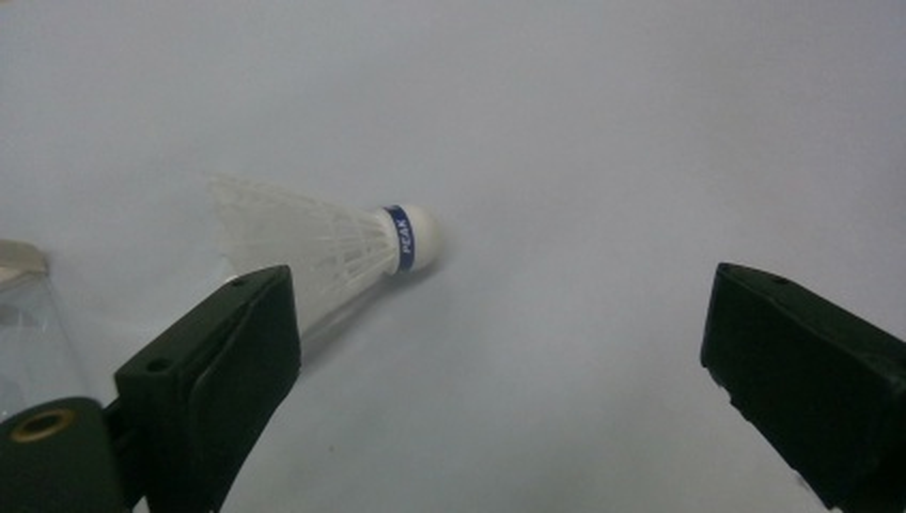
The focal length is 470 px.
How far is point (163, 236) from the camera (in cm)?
17.7
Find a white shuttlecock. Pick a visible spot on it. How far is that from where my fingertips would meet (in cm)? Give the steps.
Where the fingertips would meet: at (492, 287), depth ≈ 11.4 cm
White shuttlecock: at (345, 246), depth ≈ 15.5 cm
Ahead = object depth − fingertip depth = 15.5 − 11.4 = 4.1 cm
Right of the fingertips ≈ -4.6 cm
Down from the fingertips ≈ -1.1 cm
Straight-line distance = √(ahead² + right² + down²) = √(4.1² + (-4.6)² + (-1.1)²) = 6.3 cm
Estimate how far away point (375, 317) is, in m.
0.178
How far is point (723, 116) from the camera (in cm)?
25.1
